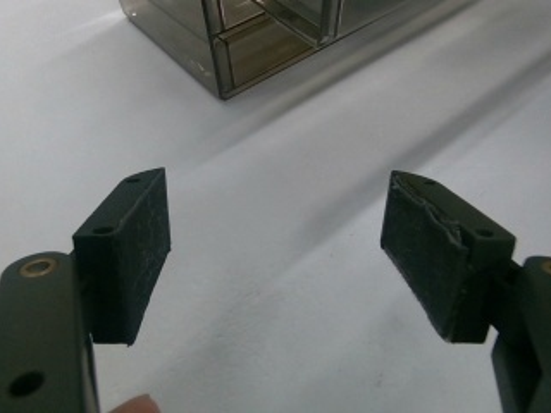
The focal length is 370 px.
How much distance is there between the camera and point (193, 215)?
166mm

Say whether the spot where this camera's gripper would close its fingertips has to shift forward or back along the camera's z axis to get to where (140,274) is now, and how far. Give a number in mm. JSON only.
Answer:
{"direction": "back", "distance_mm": 28}

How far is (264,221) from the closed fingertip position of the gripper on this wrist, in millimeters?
52

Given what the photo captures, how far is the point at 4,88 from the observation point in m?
0.227

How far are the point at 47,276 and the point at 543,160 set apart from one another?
0.204 metres

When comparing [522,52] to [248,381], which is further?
[522,52]

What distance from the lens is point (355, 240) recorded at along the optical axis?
157 millimetres

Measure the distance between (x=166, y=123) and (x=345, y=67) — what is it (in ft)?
0.363

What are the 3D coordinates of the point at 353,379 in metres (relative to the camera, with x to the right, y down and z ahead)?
(0.026, 0.058, 0.127)

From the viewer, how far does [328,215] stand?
6.49 inches

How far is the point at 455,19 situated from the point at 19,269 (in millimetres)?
280

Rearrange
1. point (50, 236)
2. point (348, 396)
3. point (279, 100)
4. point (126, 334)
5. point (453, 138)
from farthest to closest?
point (279, 100), point (453, 138), point (50, 236), point (348, 396), point (126, 334)

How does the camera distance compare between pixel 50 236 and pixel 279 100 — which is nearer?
pixel 50 236

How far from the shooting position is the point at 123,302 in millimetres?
76

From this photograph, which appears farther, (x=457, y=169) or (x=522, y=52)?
(x=522, y=52)

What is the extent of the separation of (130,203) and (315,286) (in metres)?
0.085

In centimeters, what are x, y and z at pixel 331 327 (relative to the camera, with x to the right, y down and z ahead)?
(2.0, 4.4, 13.7)

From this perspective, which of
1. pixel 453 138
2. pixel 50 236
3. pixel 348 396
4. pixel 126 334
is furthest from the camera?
pixel 453 138

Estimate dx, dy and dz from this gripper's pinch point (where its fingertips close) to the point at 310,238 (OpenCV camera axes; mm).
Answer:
(11, 7, 46)

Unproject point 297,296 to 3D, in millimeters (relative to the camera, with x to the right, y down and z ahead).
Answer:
(8, 35, 144)

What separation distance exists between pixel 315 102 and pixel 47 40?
204 millimetres

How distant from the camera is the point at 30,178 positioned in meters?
0.182

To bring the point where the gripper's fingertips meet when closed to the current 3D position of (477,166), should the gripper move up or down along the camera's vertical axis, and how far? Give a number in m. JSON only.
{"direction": "up", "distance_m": 0.025}

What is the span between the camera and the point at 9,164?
0.188 metres

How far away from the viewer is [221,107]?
0.682 feet

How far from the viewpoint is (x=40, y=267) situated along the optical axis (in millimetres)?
73

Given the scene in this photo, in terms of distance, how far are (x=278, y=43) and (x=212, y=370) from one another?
0.170m
